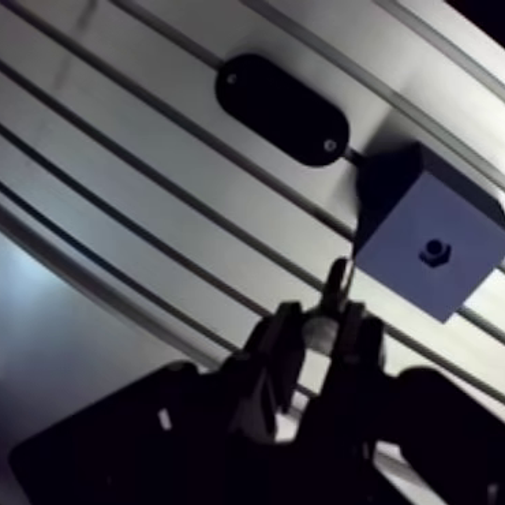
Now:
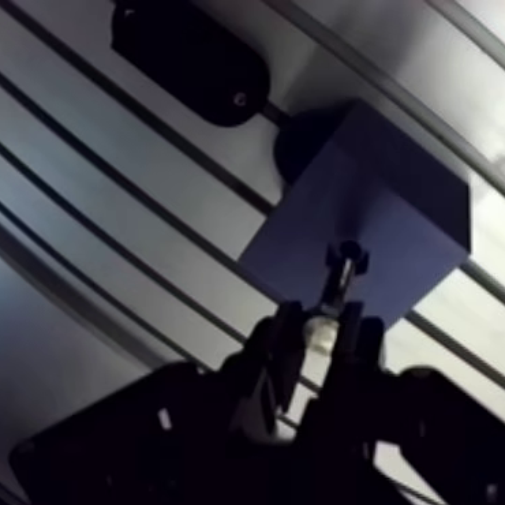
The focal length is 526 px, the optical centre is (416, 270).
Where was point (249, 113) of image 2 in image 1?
[335, 156]
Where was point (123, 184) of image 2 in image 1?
[213, 219]
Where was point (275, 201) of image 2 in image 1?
[353, 225]
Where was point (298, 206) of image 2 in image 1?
[401, 217]
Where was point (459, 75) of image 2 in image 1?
[490, 122]
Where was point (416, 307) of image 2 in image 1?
[462, 299]
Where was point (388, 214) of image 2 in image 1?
[464, 219]
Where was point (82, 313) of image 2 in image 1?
[161, 337]
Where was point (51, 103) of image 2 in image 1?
[145, 150]
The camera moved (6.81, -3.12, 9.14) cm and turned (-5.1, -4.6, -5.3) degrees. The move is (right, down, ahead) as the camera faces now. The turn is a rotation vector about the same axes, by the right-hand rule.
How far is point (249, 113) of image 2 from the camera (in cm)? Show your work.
Match in image 1: (335, 156)
Lens distortion: too large to triangulate
Depth by eye ≈ 25.2 cm
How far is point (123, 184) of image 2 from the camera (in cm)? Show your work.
Match in image 1: (213, 219)
Lens distortion: too large to triangulate
Depth by eye ≈ 29.3 cm
